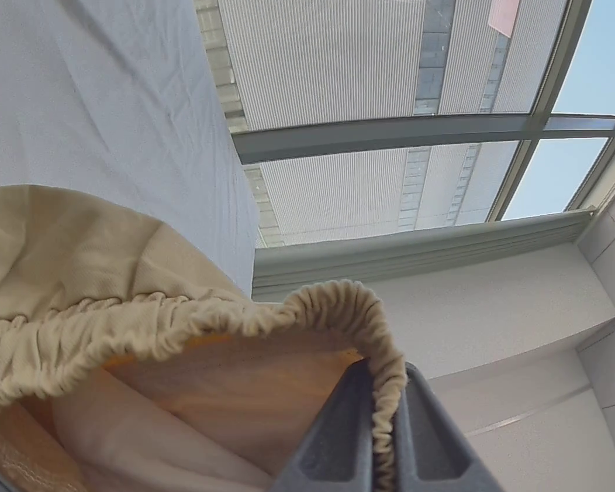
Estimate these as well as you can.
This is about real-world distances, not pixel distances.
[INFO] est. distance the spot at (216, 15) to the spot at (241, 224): 0.85 m
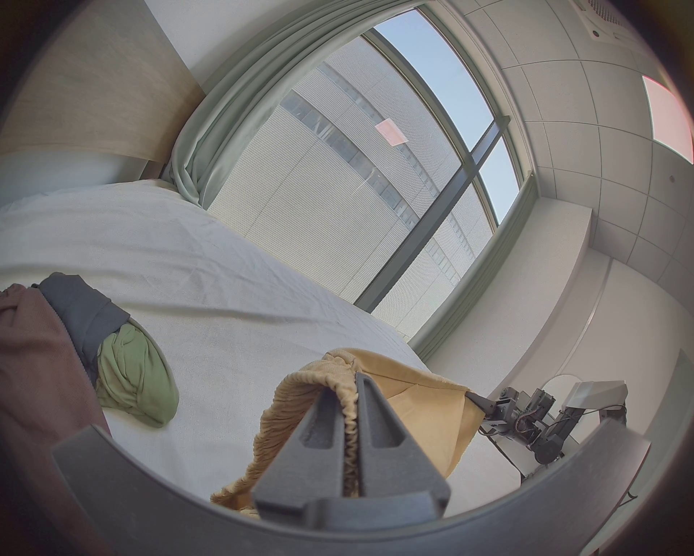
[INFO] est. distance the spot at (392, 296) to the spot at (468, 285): 0.84 m
